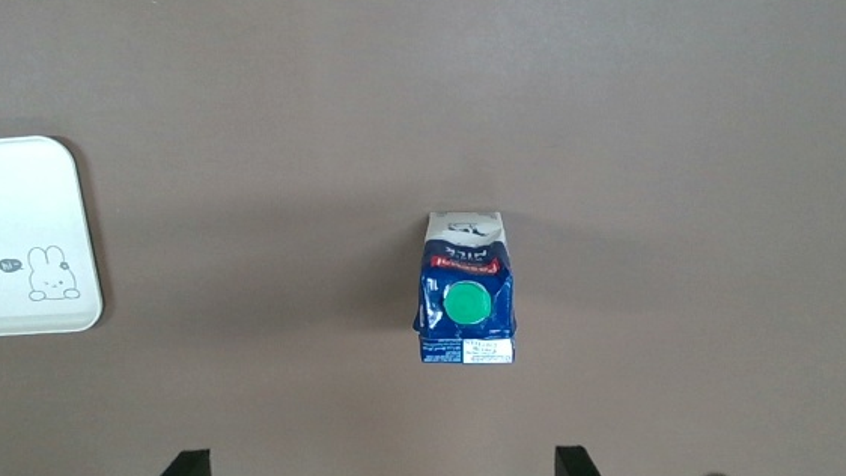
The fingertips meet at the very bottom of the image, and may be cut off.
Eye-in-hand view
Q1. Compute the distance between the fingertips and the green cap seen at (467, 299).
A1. 27.2 cm

